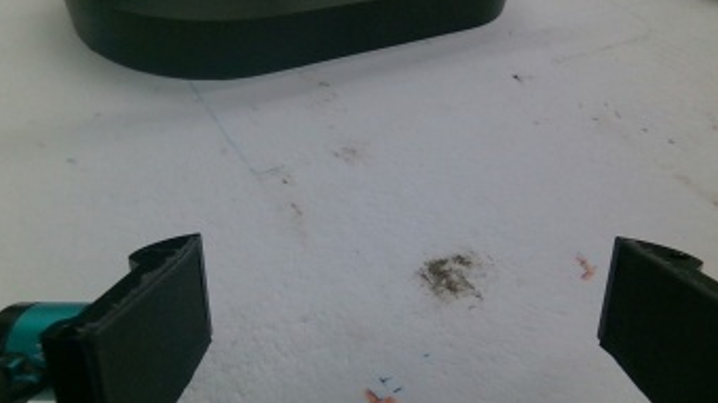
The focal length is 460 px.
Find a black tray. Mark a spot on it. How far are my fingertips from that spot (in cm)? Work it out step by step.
Where the fingertips would meet: pixel (398, 264), depth: about 11.4 cm
Black tray: pixel (182, 28), depth: about 20.7 cm
Ahead = object depth - fingertip depth = 20.7 - 11.4 = 9.3 cm
Right of the fingertips: about -9.0 cm
Down from the fingertips: about -10.1 cm
Distance = sqrt(ahead^2 + right^2 + down^2) = sqrt(9.3^2 + (-9.0)^2 + (-10.1)^2) = 16.4 cm
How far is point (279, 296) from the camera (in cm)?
15.5
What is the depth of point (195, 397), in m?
0.130
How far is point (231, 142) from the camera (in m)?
0.202
